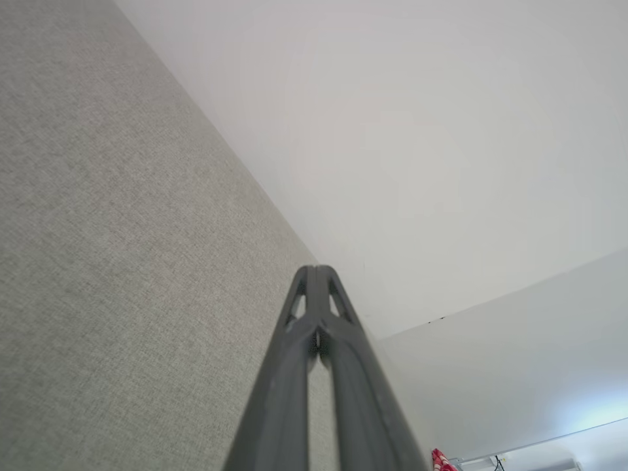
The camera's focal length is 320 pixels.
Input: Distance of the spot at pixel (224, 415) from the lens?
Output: approx. 21.8 cm
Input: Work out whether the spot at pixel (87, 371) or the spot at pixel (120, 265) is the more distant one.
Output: the spot at pixel (120, 265)
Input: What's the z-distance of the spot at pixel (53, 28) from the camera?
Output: approx. 24.0 cm
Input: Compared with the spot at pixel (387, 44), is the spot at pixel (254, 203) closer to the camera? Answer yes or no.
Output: yes
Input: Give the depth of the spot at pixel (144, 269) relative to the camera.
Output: approx. 21.0 cm
